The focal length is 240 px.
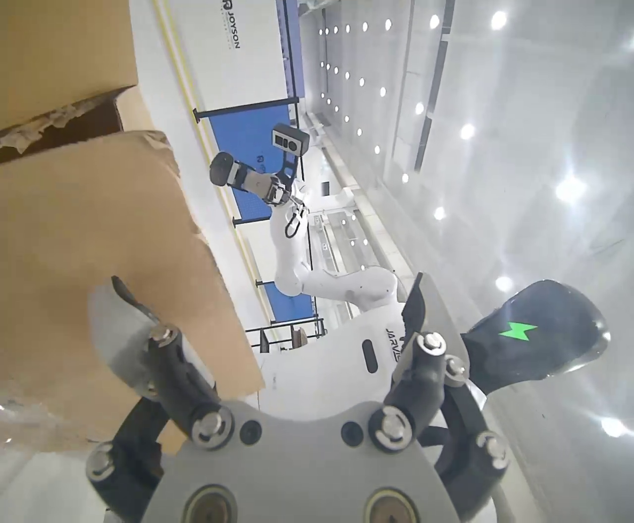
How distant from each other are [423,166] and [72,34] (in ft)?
19.534

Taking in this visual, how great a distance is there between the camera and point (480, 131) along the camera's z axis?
3.723 m

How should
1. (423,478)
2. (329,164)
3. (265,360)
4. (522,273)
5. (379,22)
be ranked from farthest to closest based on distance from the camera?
(329,164)
(379,22)
(522,273)
(265,360)
(423,478)

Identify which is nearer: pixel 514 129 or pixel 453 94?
pixel 514 129

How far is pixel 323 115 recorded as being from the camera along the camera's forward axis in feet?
22.903

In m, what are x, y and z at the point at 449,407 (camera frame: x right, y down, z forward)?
(0.051, 0.049, 0.079)

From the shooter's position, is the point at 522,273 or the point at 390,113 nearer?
the point at 522,273

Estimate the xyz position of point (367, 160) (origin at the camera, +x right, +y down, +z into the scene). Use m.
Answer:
(1.837, -3.010, 6.727)

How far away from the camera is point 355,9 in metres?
5.232

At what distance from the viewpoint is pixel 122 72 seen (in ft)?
0.710

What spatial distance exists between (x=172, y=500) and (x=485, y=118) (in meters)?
5.192

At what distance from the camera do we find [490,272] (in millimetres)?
4204

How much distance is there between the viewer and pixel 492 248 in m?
4.077

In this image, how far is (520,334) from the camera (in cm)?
42.8

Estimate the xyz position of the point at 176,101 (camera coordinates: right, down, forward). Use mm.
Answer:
(-1223, -1590, 2201)

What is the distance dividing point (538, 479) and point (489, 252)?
4211mm

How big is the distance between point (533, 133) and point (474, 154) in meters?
0.933

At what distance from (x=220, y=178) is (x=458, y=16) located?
554.8cm

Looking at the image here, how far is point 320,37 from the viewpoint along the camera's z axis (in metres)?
5.662

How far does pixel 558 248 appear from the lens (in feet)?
10.283

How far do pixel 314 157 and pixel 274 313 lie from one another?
4.591m

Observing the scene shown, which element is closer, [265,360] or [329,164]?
[265,360]

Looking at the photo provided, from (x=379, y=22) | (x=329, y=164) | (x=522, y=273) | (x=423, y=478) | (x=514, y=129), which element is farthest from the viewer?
(x=329, y=164)
